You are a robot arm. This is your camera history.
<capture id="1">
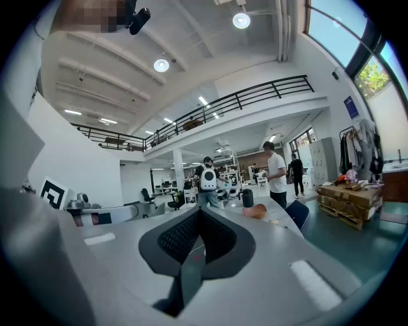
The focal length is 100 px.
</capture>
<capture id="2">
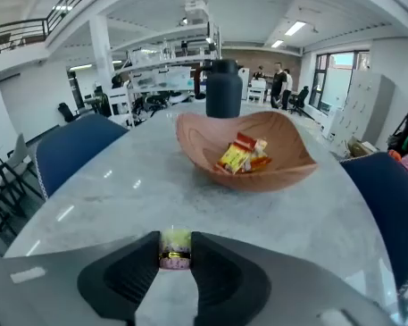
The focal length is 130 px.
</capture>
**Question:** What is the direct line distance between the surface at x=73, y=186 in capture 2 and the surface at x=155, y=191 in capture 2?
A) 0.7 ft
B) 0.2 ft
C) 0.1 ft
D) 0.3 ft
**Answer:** A

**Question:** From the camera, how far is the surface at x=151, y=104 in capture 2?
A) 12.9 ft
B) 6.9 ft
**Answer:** B

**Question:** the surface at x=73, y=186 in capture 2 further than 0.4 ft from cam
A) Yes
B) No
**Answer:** A

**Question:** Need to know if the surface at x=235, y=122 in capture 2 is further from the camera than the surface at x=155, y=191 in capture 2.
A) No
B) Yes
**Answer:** B

